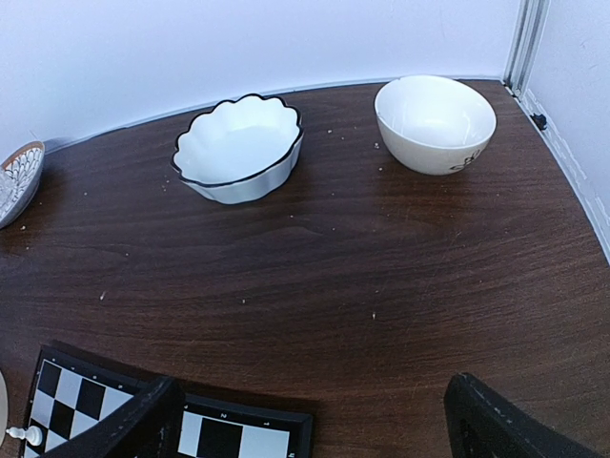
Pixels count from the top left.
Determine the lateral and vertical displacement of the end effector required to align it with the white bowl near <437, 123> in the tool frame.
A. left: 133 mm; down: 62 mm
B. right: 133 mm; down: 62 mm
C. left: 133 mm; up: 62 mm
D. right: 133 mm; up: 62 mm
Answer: D.
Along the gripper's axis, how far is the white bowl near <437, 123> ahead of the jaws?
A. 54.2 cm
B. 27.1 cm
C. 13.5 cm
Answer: B.
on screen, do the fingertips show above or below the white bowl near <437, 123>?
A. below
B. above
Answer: A.
